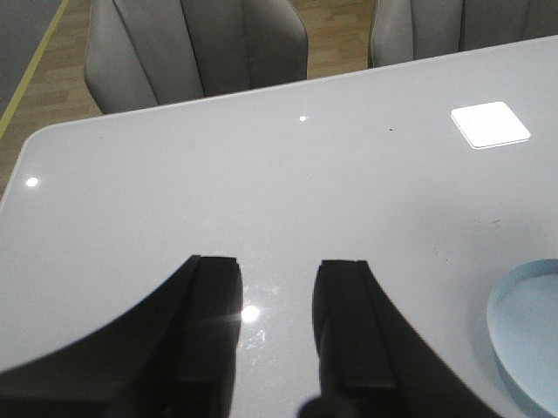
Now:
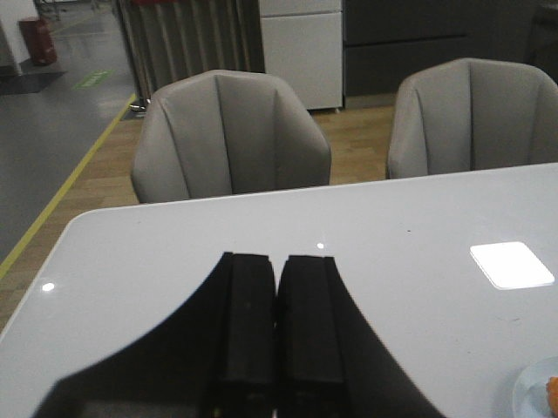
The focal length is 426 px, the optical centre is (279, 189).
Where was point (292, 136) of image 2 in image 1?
[263, 19]
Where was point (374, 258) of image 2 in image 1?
[355, 164]
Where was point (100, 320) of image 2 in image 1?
[76, 251]
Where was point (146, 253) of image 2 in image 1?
[114, 173]
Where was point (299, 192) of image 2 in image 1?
[274, 91]
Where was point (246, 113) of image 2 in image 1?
out of view
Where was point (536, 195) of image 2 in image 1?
[527, 78]
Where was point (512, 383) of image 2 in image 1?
[489, 289]
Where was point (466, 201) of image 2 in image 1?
[453, 90]
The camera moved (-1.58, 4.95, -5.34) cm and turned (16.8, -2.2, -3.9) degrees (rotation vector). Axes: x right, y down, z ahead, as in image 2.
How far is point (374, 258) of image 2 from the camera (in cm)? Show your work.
In image 1: (355, 164)
Lens distortion: small
With the camera's turn undone = (355, 164) rotated by (-16.8, 2.2, 3.9) degrees = (372, 297)
Shift in y = 297 - 258 = 39 px
Pixels from centre = 297 - 189 = 108 px
Depth = (focal length × move down - pixels from centre × move ahead) / shift = (426 × 4.95 - 108 × (-5.34)) / 39 = (2108.7 - (-576.72)) / 39 = 2685.42 / 39 = 68.9 cm
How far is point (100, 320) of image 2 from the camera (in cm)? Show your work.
In image 1: (76, 251)
Lens distortion: small
With the camera's turn undone = (76, 251) rotated by (-16.8, 2.2, 3.9) degrees = (71, 371)
Shift in y = 371 - 320 = 51 px
Pixels from centre = 371 - 189 = 182 px
Depth = (focal length × move down - pixels from centre × move ahead) / shift = (426 × 4.95 - 182 × (-5.34)) / 51 = (2108.7 - (-971.88)) / 51 = 3080.58 / 51 = 60.4 cm
